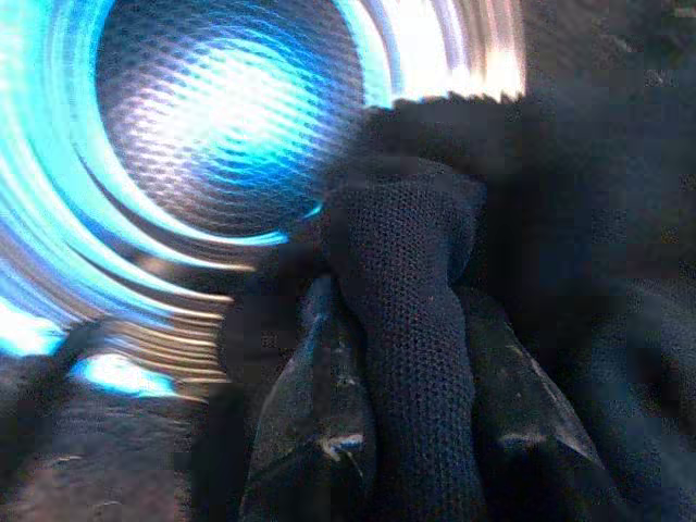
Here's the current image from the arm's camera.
does the camera sit more than 10 inches from the point at (151,255)
Write 1 for yes and 0 for no.
1
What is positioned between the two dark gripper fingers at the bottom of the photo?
Dark knitted fabric
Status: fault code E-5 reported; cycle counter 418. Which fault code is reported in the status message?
E-5
camera to the blue-lit perforated drum at pixel (218,119) distance pls
No need to be exact. Answer in a sentence.
The z-distance from the camera to the blue-lit perforated drum at pixel (218,119) is 18 inches.
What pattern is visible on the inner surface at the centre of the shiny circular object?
A pattern of many small dots or holes
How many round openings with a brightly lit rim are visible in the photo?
One
How far from the camera would you say the point at (132,110) is? No need to be exact. Answer in a sentence.
In this image, the depth of the point at (132,110) is roughly 17 inches.
What distance separates the point at (494,24) from the blue-lit perforated drum at pixel (218,119)? No need to be exact. Answer in a sentence.
A straight line from the point at (494,24) to the blue-lit perforated drum at pixel (218,119) would be 13 inches long.
